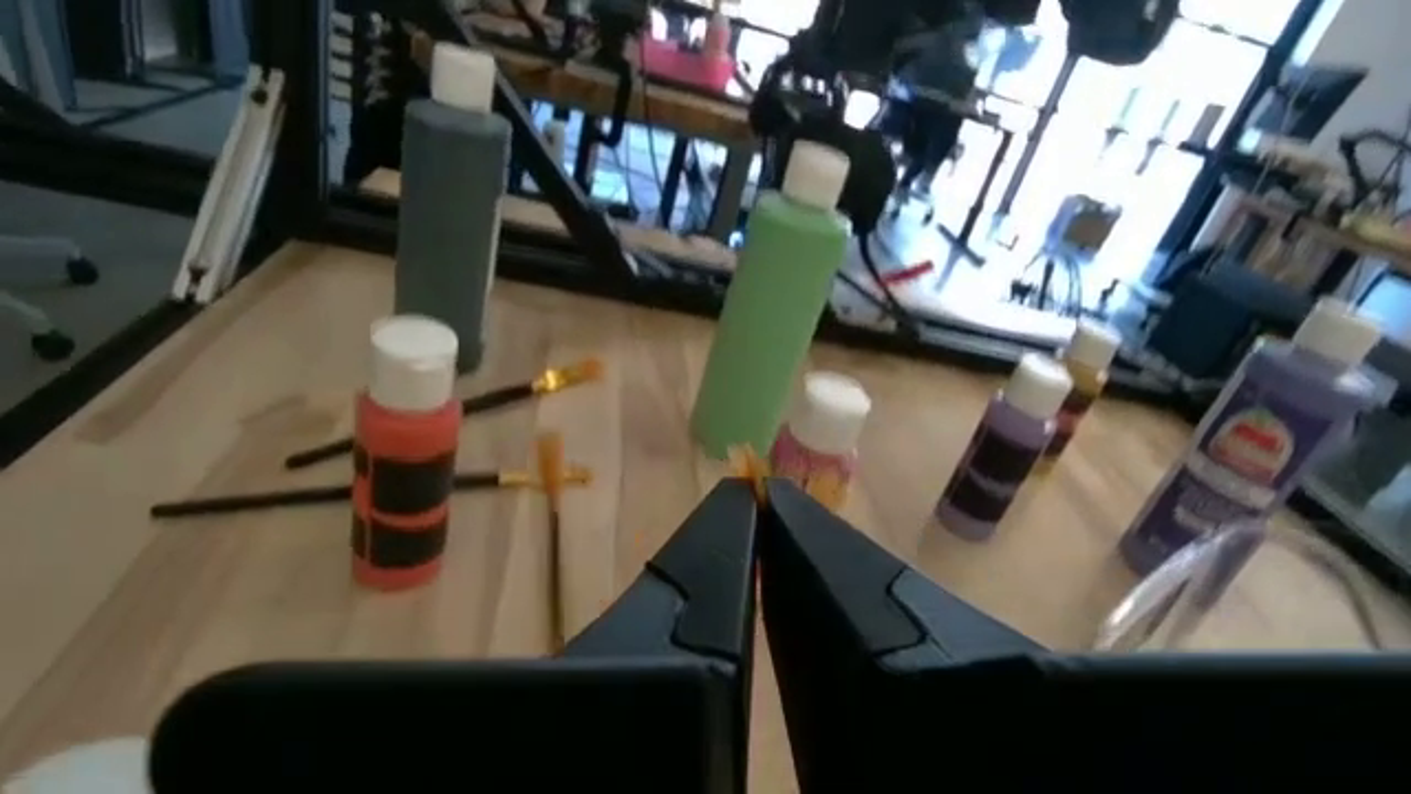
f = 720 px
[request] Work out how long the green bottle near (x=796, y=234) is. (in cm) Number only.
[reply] 15.6
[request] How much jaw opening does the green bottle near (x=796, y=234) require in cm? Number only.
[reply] 4.7
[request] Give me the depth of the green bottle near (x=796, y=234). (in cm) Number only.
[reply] 33.3
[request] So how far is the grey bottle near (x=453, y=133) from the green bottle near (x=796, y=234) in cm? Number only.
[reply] 16.3
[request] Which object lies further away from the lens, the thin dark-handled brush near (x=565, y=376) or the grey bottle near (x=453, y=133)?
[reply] thin dark-handled brush
